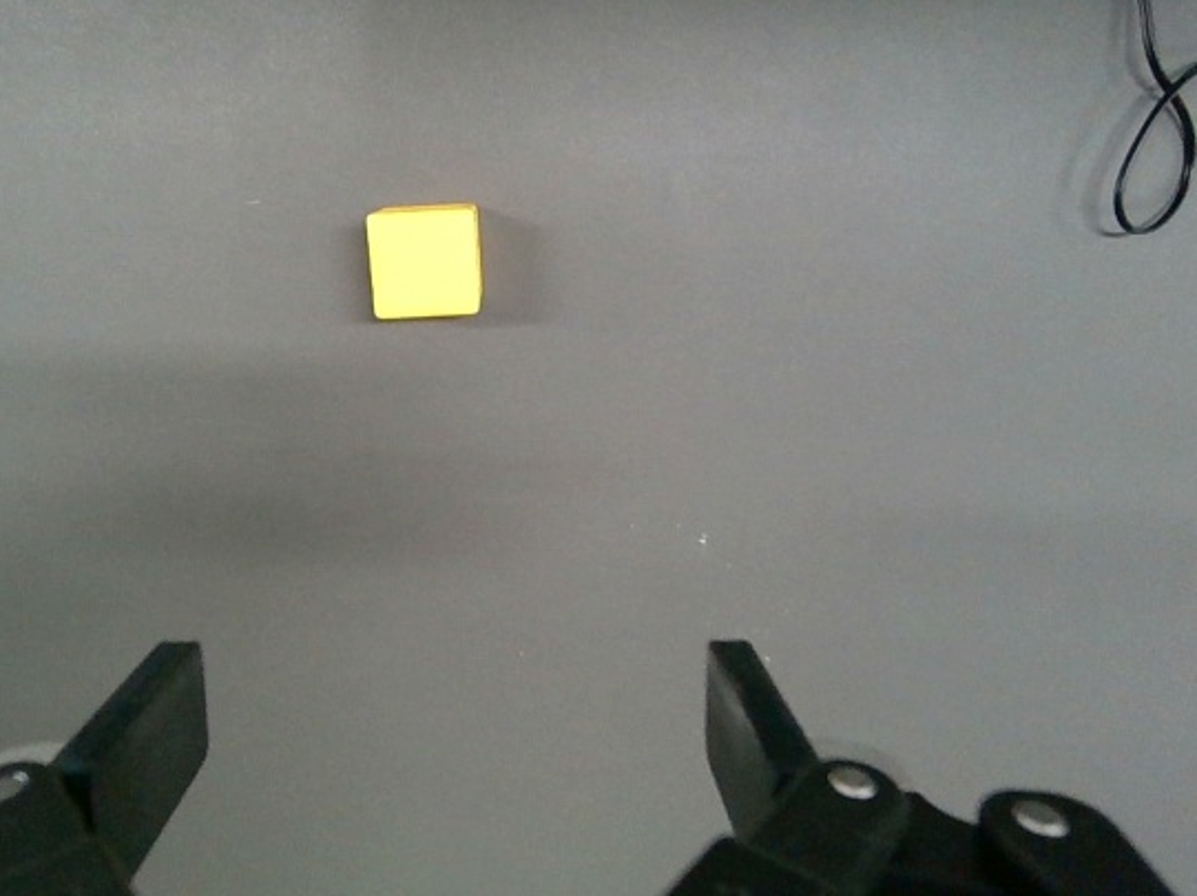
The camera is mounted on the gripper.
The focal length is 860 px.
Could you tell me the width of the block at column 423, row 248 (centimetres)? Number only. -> 5.1
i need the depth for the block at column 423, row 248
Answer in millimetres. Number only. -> 404
